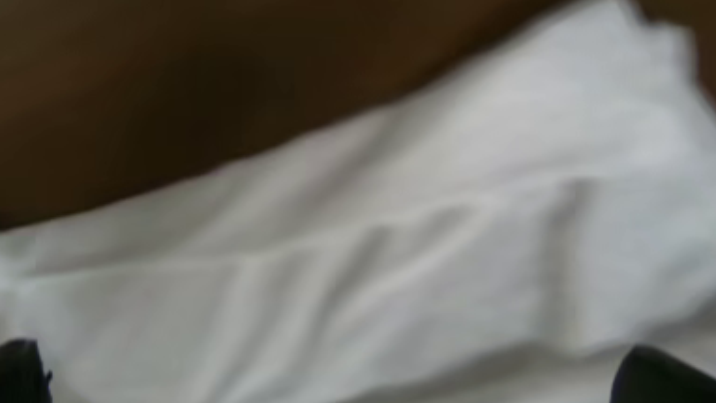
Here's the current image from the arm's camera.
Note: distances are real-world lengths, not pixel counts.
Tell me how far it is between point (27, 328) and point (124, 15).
0.234 meters

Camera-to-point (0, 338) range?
0.446 meters

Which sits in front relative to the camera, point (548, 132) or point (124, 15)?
Point (548, 132)

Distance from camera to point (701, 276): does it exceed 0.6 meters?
No

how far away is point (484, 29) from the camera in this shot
0.286 meters

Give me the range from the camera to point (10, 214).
0.441 meters

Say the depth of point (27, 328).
0.433 meters

